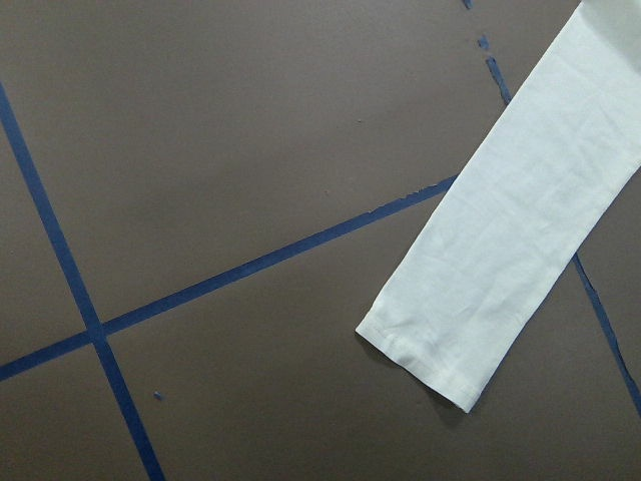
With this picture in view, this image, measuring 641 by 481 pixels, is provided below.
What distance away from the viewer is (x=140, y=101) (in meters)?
0.368

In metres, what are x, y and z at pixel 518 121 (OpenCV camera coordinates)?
(0.183, -0.113, 0.432)

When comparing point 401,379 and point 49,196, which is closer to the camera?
point 49,196

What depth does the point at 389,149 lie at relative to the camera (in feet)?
1.329

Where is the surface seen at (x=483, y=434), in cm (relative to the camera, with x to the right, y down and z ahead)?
(13.8, 16.2, 39.5)

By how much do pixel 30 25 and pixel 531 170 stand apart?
436mm

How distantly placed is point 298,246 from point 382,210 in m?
0.078

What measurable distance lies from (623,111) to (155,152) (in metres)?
0.440

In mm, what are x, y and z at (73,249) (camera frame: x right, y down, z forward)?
(-184, 4, 347)

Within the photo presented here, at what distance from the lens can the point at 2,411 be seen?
12.84 inches

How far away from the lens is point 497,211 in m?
0.417

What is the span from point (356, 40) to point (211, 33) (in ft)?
0.405

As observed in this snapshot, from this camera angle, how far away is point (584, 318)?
425mm

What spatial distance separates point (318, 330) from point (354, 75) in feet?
0.722

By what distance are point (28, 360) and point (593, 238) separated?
48.4 cm

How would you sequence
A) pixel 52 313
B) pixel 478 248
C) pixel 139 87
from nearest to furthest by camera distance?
pixel 52 313, pixel 139 87, pixel 478 248

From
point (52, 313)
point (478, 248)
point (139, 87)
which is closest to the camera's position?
point (52, 313)

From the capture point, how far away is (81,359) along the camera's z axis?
1.116 ft

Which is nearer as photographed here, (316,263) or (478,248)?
(316,263)

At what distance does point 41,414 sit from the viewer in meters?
0.331

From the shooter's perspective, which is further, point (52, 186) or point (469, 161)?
point (469, 161)

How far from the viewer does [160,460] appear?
0.344 metres

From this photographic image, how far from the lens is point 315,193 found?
0.388m
